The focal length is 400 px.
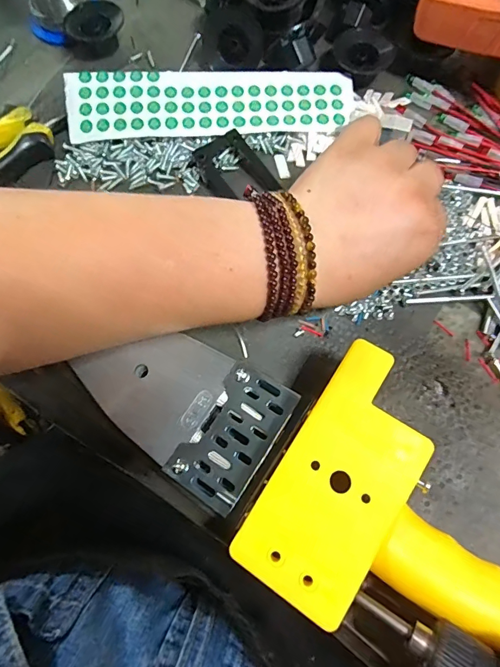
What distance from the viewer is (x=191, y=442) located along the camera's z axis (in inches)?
8.75

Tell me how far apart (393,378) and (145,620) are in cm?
18.1

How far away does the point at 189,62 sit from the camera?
13.34 inches

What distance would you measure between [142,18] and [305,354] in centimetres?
34.4

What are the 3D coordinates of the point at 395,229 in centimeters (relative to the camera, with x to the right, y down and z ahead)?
(7.3, -5.2, 20.0)

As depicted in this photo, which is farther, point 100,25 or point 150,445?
point 100,25

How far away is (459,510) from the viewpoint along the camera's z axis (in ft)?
0.75

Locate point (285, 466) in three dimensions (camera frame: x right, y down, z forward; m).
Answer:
(0.018, 0.066, 0.199)

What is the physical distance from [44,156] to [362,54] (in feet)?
0.87

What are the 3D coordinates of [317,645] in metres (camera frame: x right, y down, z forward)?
(0.042, 0.192, 0.245)

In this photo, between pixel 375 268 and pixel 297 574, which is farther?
pixel 375 268

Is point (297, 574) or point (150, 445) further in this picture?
point (150, 445)

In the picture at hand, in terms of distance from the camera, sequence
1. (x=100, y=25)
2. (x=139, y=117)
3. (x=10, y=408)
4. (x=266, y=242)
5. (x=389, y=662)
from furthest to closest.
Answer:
(x=10, y=408) → (x=100, y=25) → (x=139, y=117) → (x=389, y=662) → (x=266, y=242)

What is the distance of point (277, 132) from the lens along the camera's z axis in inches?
12.25

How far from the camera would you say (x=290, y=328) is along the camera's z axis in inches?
10.47

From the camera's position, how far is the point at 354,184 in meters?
0.20

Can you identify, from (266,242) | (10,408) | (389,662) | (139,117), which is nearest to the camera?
(266,242)

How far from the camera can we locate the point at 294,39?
30.5cm

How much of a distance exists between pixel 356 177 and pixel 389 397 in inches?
5.09

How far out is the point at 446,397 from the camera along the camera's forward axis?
0.24 m

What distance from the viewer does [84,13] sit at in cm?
33.2

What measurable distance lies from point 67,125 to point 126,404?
0.738ft

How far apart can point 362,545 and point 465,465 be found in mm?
92
